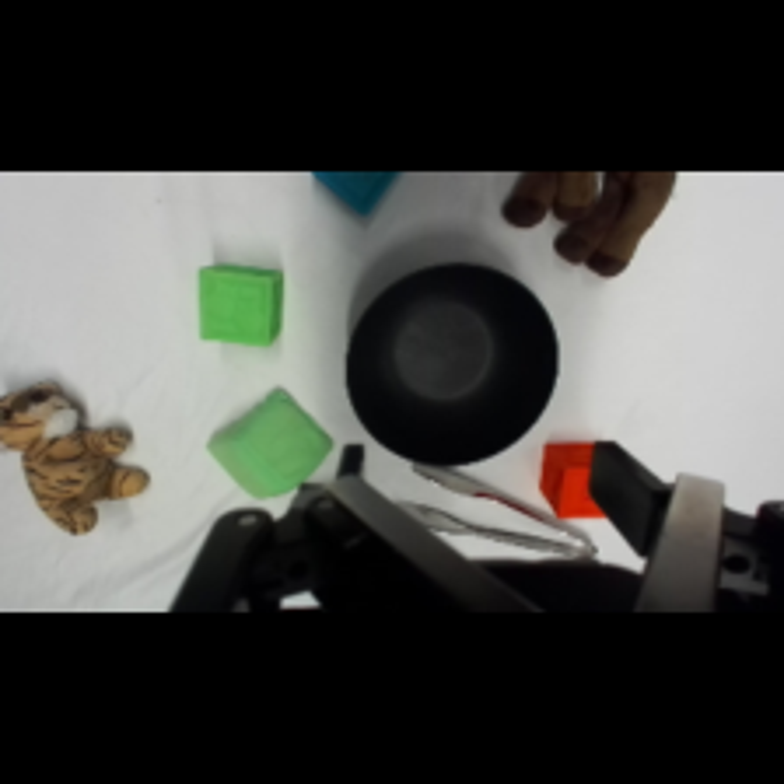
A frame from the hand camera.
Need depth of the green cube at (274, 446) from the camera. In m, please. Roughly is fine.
Looks like 0.40 meters.

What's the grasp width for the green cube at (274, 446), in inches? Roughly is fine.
4 inches

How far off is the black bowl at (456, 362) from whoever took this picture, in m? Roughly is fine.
That's 0.41 meters.

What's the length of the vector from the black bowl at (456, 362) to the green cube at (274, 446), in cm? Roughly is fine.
My estimate is 19 centimeters.

